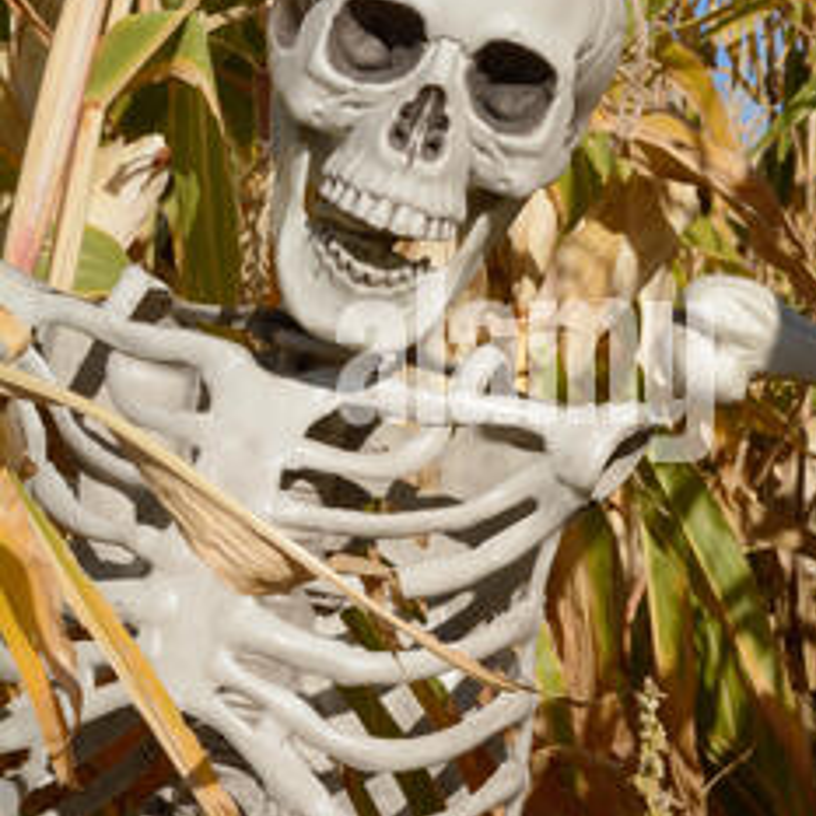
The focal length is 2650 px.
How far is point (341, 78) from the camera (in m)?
1.115
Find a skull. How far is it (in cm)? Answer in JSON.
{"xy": [425, 82], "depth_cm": 110.5}
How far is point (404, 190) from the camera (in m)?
1.087
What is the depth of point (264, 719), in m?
1.094
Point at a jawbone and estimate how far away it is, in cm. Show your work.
Location: (372, 260)
Edge pixels: (274, 243), (474, 271)
Size in pixels = sqrt((474 - 274)**2 + (271 - 243)**2) = 202 px
Real size ~ 8.5 cm
Depth = focal length * real size / size in pixels = 2650 * 8.5 / 202 = 111.5 cm
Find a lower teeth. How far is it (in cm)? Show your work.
Location: (369, 267)
Edge pixels: (313, 239), (415, 278)
Size in pixels = sqrt((415 - 313)**2 + (278 - 239)**2) = 109 px
Real size ~ 4.6 cm
Depth = focal length * real size / size in pixels = 2650 * 4.6 / 109 = 111.8 cm
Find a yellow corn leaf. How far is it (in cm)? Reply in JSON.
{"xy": [169, 733], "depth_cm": 98.9}
